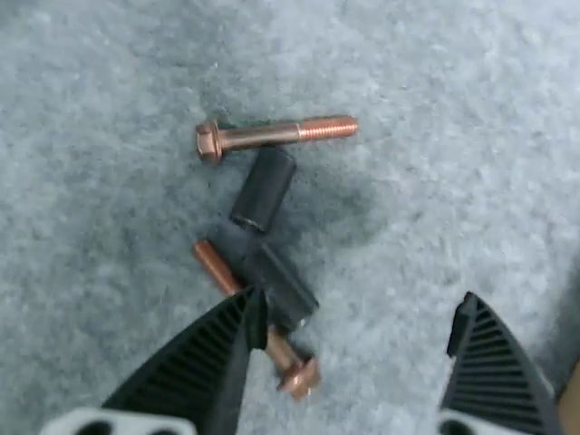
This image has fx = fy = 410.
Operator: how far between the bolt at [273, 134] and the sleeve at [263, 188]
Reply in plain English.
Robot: Measured point to point, the bolt at [273, 134] and the sleeve at [263, 188] are 2.7 centimetres apart.
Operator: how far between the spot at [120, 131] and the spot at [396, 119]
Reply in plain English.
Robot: Measured point to point, the spot at [120, 131] and the spot at [396, 119] are 12.9 centimetres apart.
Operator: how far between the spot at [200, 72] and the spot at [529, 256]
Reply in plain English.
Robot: Measured point to point, the spot at [200, 72] and the spot at [529, 256] are 17.8 centimetres apart.
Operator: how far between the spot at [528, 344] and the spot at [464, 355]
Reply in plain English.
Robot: Measured point to point, the spot at [528, 344] and the spot at [464, 355] are 11.1 centimetres apart.
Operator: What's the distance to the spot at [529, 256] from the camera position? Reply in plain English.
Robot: The depth of the spot at [529, 256] is 19.4 centimetres.
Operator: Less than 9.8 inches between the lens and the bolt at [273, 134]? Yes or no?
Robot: yes
